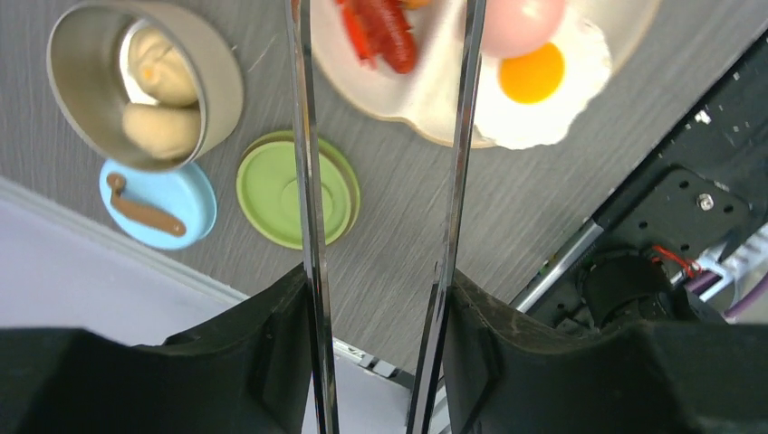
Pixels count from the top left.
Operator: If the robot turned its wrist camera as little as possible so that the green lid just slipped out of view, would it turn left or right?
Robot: right
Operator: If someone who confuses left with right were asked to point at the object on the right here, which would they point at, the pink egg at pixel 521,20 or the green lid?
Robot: the green lid
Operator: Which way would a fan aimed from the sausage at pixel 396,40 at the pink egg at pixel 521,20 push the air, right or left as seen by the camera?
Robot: right
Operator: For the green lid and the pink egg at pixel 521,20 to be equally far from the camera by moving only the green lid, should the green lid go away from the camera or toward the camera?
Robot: toward the camera
